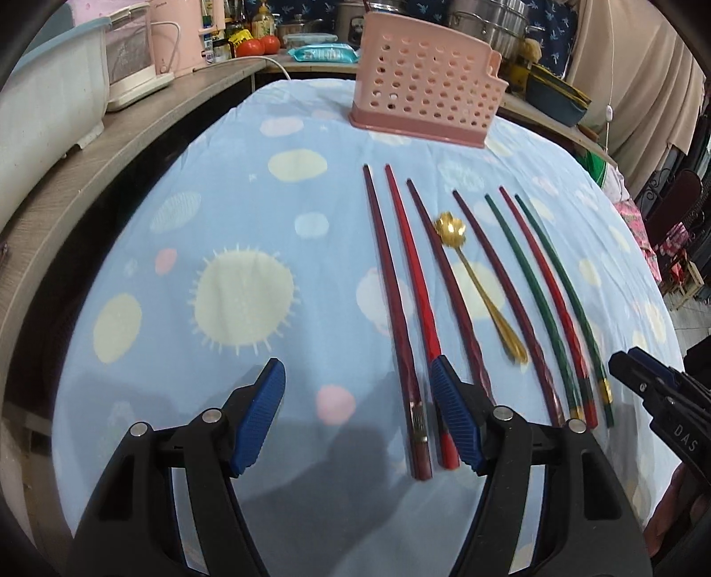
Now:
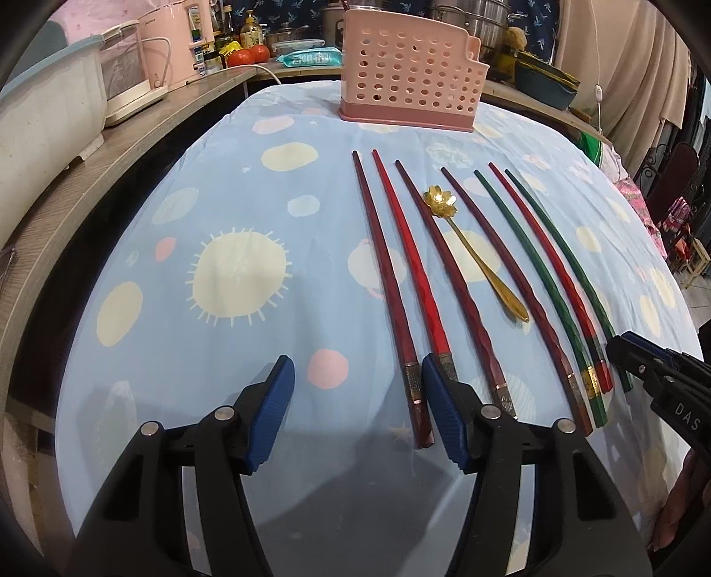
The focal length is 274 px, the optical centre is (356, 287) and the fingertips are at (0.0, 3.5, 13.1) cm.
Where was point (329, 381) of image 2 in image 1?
[335, 417]
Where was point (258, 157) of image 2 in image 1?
[265, 163]
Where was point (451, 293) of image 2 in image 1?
[456, 330]
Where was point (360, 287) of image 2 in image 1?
[367, 321]
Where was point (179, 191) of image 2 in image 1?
[181, 194]
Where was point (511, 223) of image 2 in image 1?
[518, 254]
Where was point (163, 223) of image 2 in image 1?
[163, 231]
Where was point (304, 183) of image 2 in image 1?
[312, 199]
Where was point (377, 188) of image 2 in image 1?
[388, 210]
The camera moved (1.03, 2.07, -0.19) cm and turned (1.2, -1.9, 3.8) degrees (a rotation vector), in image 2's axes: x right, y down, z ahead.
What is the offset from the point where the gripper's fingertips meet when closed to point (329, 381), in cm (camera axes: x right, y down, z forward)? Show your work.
In image 1: (335, 417)
Lens distortion: too large to triangulate
Depth ≈ 11.6 cm
Right of the camera ≈ -1.2 cm
Down from the camera ≈ 4.2 cm
From the fingertips = (right, down, depth) − fingertips = (-1.2, 4.2, 11.6) − (0.0, 3.5, 13.1) = (-1.2, 0.7, -1.5) cm
If I closed now, would that point be between the fingertips? yes
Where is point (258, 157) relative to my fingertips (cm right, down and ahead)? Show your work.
In image 1: (265, 163)
Lens distortion: too large to triangulate
Depth ≈ 22.4 cm
Right of the camera ≈ -9.1 cm
Down from the camera ≈ -12.2 cm
From the fingertips = (right, down, depth) − fingertips = (-9.1, -12.2, 22.4) − (0.0, 3.5, 13.1) = (-9.1, -15.7, 9.3) cm
If I closed now, would that point be between the fingertips? no
